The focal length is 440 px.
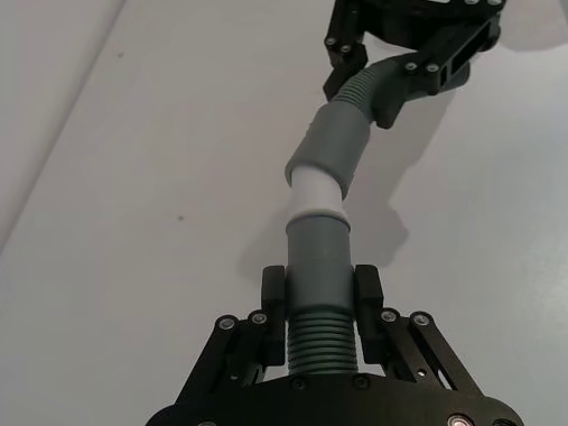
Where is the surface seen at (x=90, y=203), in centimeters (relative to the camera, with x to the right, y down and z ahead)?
(-17.2, -0.8, 39.9)

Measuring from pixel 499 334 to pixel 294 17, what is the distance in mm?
449

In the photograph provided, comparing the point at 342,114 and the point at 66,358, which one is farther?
the point at 66,358

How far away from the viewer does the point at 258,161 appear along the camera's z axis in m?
0.40

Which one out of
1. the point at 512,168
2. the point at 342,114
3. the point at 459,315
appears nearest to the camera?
the point at 342,114

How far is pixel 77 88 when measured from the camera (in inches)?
21.08

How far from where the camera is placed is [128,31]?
0.60 m

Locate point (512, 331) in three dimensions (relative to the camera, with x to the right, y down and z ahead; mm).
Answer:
(141, 73, 262)

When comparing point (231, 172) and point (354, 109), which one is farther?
point (231, 172)

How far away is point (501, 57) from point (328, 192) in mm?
349

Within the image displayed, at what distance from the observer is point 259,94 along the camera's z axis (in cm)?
46.5

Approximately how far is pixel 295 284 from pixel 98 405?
0.628 ft

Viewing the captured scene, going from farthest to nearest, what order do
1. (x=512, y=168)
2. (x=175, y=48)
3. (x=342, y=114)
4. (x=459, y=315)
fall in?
(x=175, y=48), (x=512, y=168), (x=459, y=315), (x=342, y=114)

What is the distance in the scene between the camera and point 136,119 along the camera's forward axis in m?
0.47

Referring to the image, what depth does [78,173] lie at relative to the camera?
1.404 feet

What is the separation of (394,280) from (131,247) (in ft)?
0.68

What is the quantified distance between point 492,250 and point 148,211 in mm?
276

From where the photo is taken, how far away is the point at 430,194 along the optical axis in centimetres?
34.2

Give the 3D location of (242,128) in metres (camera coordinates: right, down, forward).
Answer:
(-0.040, -0.082, 0.435)

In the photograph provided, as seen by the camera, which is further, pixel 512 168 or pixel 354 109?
pixel 512 168

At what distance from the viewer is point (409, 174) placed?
1.179 feet

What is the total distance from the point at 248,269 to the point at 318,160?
163mm

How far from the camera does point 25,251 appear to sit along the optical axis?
0.37 m
